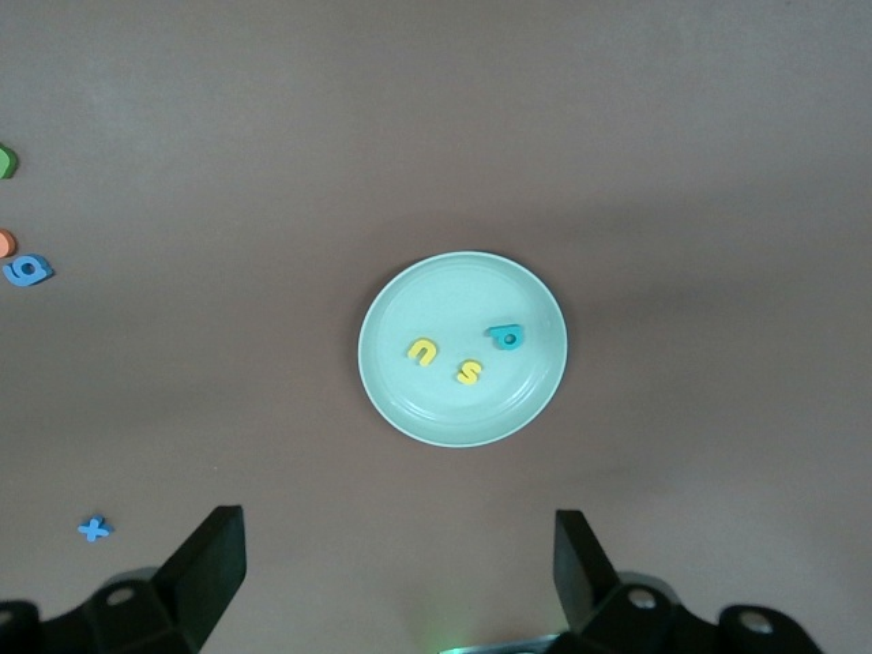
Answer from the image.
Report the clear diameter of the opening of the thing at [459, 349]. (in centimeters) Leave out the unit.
18.8
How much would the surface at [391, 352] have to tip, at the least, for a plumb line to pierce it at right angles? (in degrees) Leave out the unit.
10
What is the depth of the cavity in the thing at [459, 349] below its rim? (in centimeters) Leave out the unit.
2.1
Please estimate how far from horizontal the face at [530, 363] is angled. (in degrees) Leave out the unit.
18
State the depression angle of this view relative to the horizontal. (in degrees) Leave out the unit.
71
